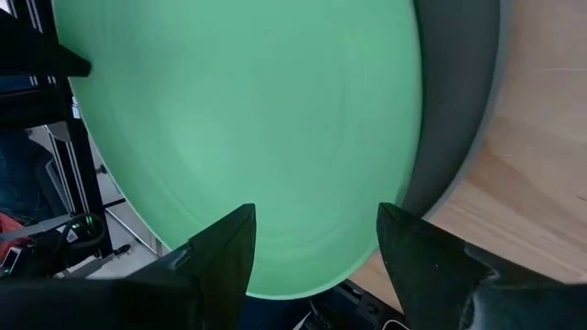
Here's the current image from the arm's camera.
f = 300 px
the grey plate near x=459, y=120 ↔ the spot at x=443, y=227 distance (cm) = 6.0
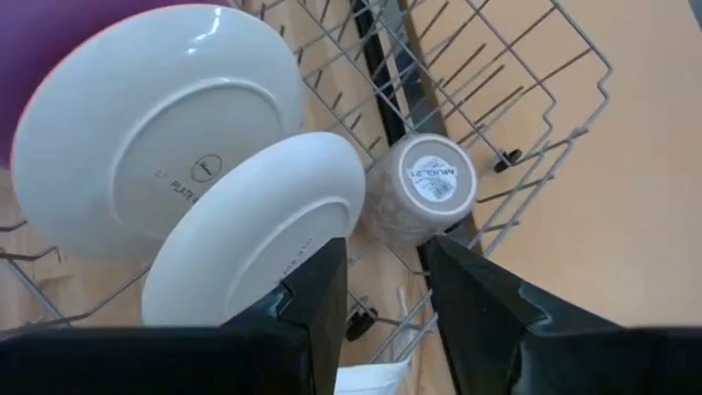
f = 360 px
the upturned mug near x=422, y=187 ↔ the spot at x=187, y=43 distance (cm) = 21.7
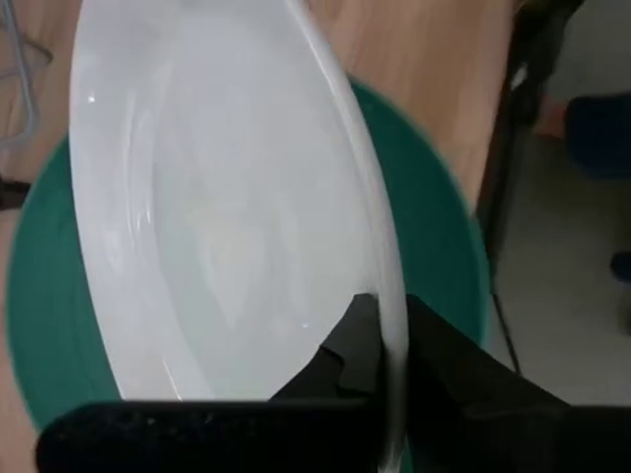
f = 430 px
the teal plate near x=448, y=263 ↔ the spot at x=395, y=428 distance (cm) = 14.6
